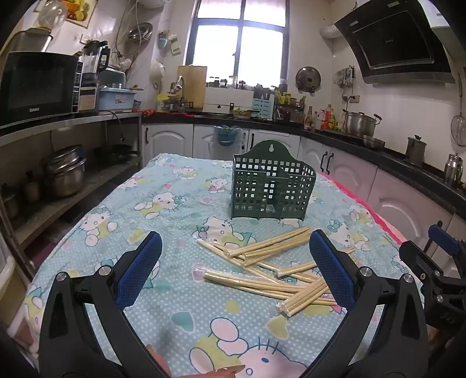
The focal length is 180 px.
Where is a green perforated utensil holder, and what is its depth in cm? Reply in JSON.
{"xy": [272, 184], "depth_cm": 36.9}
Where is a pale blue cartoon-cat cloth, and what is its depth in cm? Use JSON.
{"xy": [203, 326], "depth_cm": 15.1}
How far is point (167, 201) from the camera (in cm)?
40.5
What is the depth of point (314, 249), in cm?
10.1
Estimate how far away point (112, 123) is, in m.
1.172
